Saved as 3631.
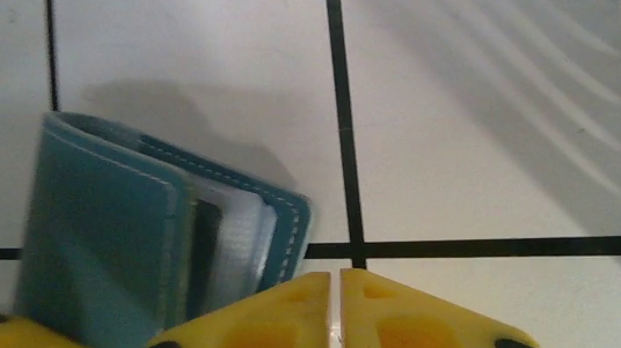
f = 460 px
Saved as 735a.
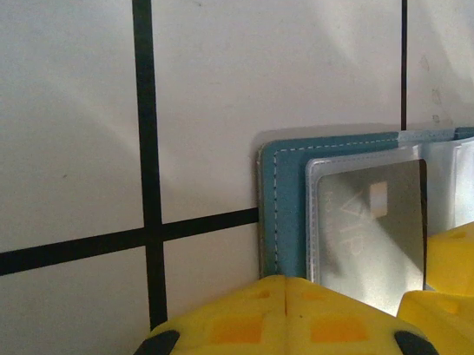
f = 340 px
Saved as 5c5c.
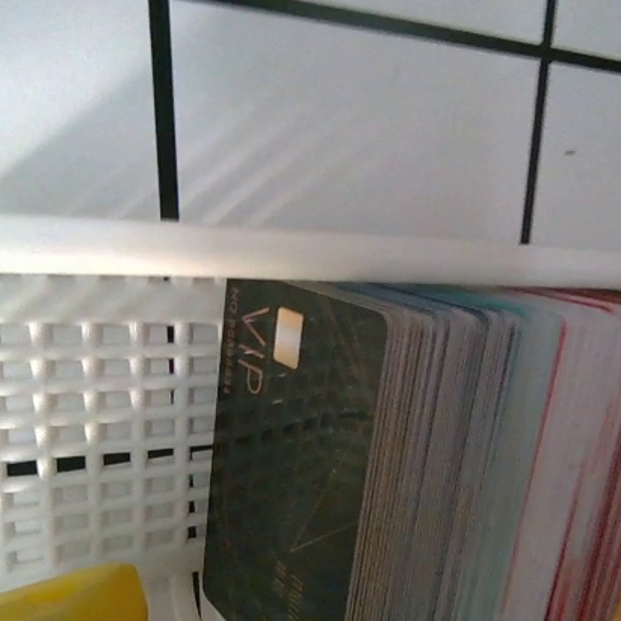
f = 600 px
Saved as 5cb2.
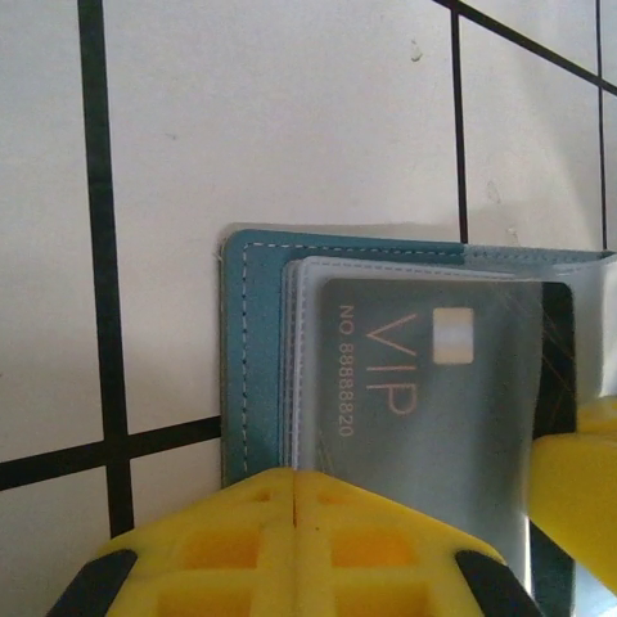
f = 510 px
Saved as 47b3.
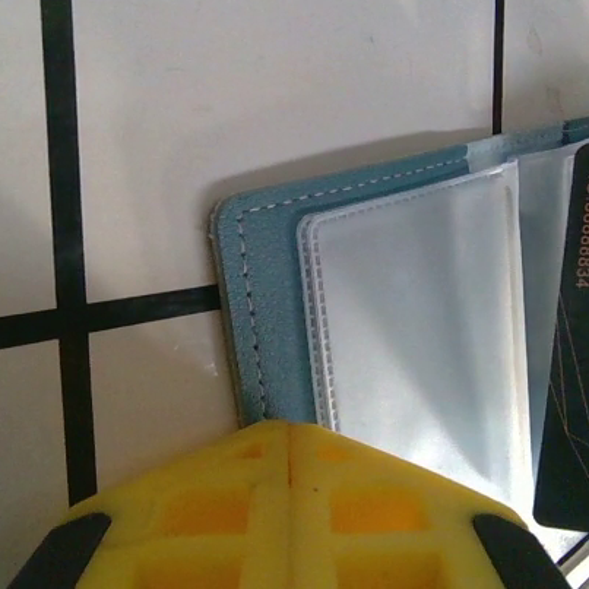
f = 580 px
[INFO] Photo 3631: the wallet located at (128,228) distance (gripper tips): 5 cm.
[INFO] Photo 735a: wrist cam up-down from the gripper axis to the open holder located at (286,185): Up by 3 cm.
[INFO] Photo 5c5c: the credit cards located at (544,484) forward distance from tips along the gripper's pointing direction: 3 cm.
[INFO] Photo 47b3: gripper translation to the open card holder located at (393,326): Right by 2 cm, then up by 1 cm, then forward by 2 cm.
